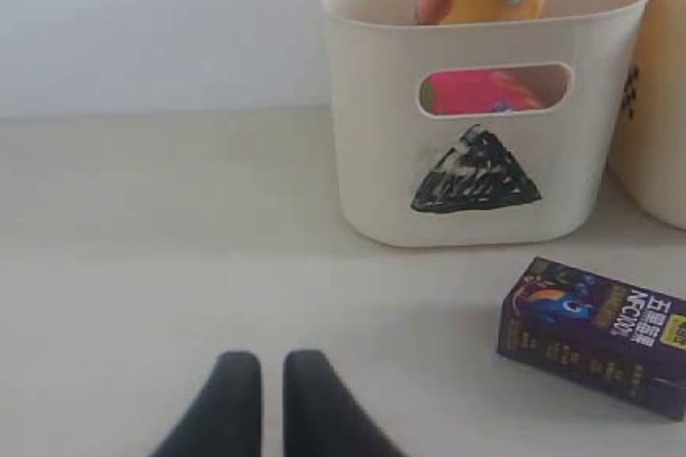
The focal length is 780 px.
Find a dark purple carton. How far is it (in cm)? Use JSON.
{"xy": [608, 335], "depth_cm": 36.0}
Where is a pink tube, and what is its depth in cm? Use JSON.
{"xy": [487, 91], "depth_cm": 45.7}
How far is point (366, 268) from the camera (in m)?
0.479
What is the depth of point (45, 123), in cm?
71.3
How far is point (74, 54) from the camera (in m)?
0.689
